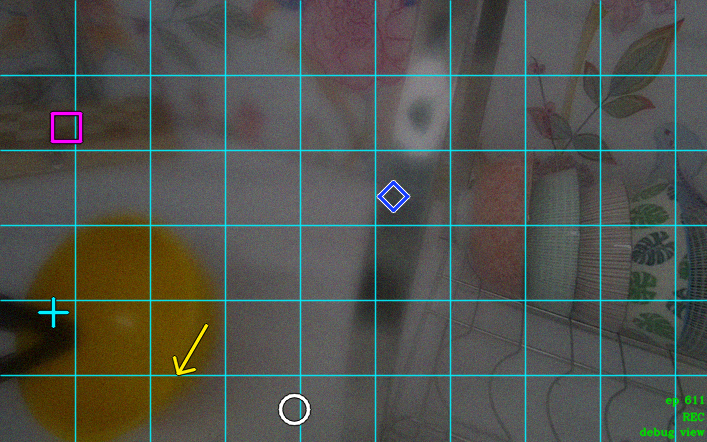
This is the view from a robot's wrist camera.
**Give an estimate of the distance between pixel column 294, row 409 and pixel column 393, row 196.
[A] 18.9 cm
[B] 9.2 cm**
A

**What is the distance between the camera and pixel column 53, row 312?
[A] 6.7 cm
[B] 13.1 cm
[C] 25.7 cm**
C

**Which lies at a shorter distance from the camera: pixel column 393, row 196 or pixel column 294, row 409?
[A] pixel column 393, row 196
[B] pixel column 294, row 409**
A

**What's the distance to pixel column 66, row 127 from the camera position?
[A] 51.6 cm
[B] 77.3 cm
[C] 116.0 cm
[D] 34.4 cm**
A

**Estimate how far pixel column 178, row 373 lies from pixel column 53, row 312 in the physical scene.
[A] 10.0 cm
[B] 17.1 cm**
A

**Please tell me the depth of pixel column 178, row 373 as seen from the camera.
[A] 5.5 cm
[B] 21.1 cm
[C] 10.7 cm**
B

